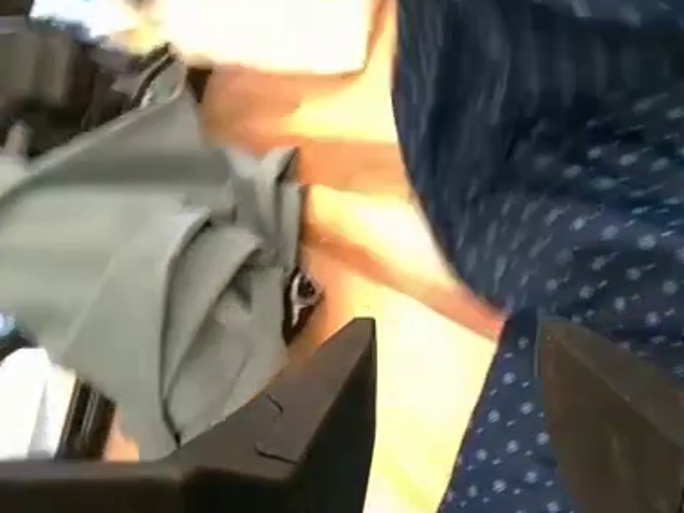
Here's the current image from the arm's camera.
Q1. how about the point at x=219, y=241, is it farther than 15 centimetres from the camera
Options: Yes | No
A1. Yes

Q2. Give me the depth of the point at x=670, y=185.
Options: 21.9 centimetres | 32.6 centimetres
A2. 21.9 centimetres

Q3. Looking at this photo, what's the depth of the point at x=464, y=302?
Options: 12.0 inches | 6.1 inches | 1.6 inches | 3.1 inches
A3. 12.0 inches

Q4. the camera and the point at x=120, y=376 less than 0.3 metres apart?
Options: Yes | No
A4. No

